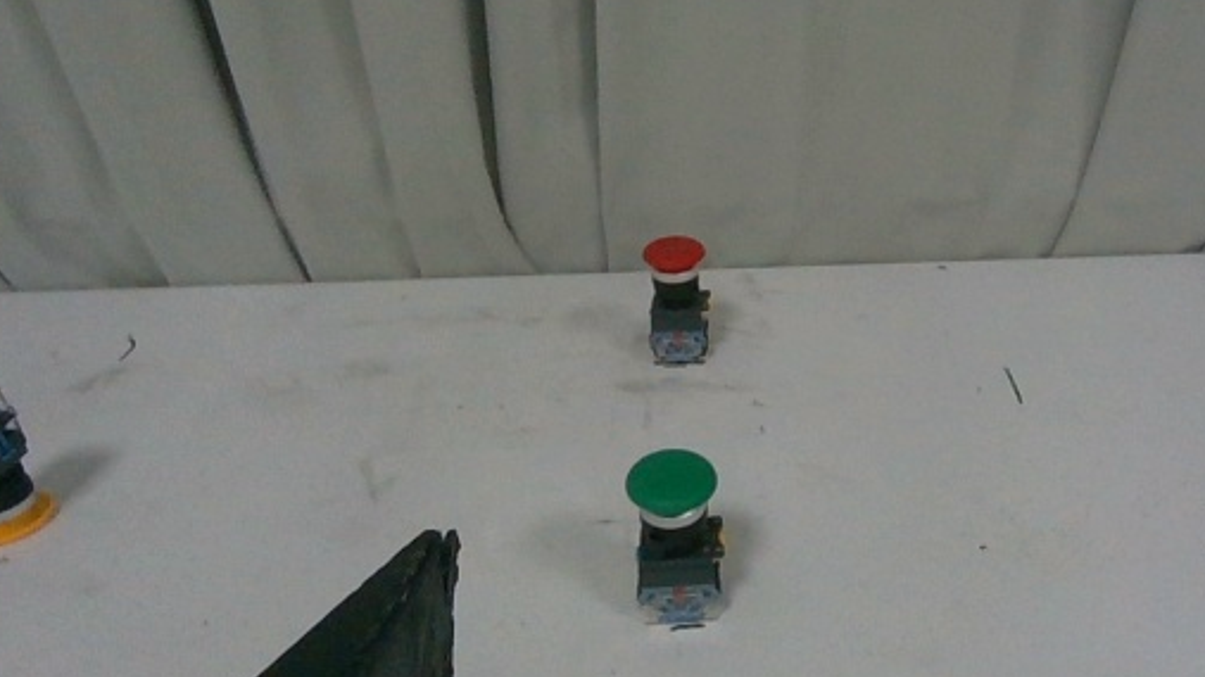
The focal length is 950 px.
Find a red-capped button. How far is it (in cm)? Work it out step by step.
Position in the image: (673, 252)
Edges: (645, 255), (704, 255)
Size in the image = 704 - 645 = 59 px
Actual size ≈ 3.6 cm
Distance from the camera = focal length * actual size / size in the image = 950 * 3.6 / 59 = 58.0 cm
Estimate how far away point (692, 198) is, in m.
0.671
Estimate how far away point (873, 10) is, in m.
0.591
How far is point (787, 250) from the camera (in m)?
0.703
